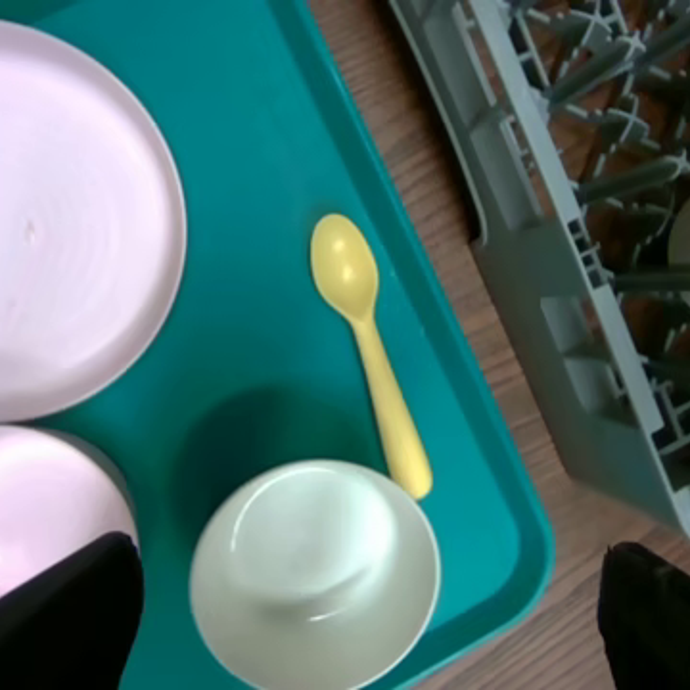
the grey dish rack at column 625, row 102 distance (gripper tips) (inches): 13
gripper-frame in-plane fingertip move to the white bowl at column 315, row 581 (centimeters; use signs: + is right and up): (-3, -19)
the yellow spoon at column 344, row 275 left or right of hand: left
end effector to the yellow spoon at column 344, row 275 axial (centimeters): 23
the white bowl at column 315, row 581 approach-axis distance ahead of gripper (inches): 7
